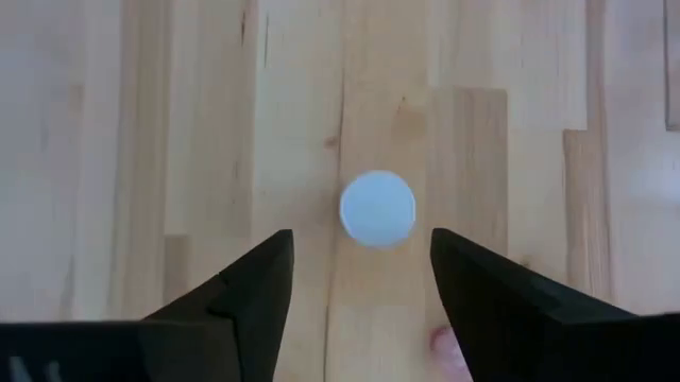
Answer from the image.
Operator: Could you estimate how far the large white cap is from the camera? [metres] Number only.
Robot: 0.115
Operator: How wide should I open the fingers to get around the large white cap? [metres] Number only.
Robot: 0.025
